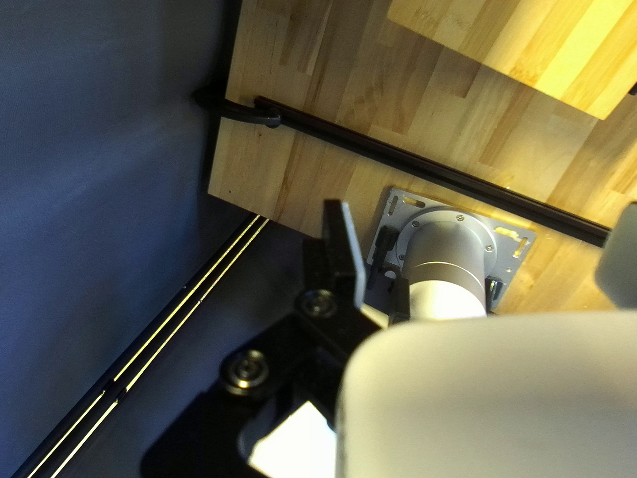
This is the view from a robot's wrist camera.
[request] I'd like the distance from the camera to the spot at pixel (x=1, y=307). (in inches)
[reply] 15.8 in
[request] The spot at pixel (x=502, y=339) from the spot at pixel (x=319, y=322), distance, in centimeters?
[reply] 3.6 cm
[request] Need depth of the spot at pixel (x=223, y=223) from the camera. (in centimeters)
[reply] 90.8 cm
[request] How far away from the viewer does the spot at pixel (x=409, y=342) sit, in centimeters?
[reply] 7.5 cm
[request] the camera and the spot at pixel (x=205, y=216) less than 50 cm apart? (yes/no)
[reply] no
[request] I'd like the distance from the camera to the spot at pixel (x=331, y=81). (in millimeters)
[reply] 573 mm
